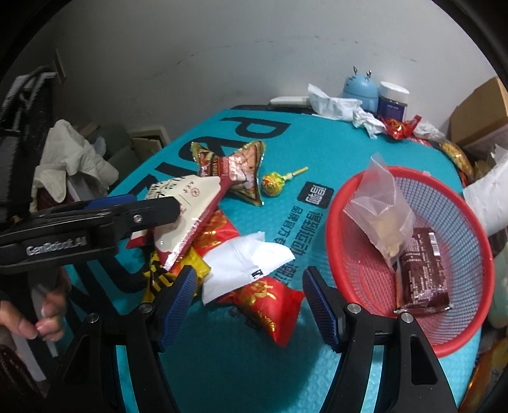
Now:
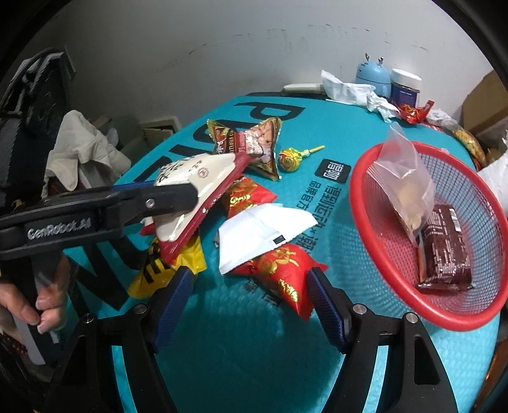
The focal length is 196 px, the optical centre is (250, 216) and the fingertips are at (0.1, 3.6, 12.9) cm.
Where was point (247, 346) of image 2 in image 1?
[234, 365]
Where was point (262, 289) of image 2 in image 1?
[244, 315]
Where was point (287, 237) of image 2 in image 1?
[264, 271]
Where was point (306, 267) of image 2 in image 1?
[283, 298]
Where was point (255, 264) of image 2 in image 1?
[236, 296]
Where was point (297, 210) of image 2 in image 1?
[274, 245]
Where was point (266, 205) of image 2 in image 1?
[246, 238]
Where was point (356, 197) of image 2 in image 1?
[333, 233]
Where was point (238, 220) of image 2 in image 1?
[220, 251]
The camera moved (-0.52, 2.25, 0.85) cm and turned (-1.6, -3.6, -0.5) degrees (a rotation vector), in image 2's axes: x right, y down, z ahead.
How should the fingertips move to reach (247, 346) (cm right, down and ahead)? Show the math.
Match in image 1: (234, 365)
Lens distortion: too large to triangulate
Estimated depth ≈ 12.0 cm
Right of the camera ≈ -0.2 cm
Down from the camera ≈ 9.4 cm
Offset = (right, down, depth) - fingertips = (-0.2, 9.4, 12.0) - (0.1, 3.6, 12.9) = (-0.3, 5.8, -0.9) cm
Between the fingers? no
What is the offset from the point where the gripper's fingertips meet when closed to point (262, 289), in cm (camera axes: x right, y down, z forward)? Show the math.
Match in image 1: (244, 315)
Lens distortion: too large to triangulate
Estimated depth ≈ 14.6 cm
Right of the camera ≈ 1.0 cm
Down from the camera ≈ 5.7 cm
Offset = (right, down, depth) - fingertips = (1.0, 5.7, 14.6) - (0.1, 3.6, 12.9) = (0.9, 2.1, 1.7) cm
Between the fingers? no
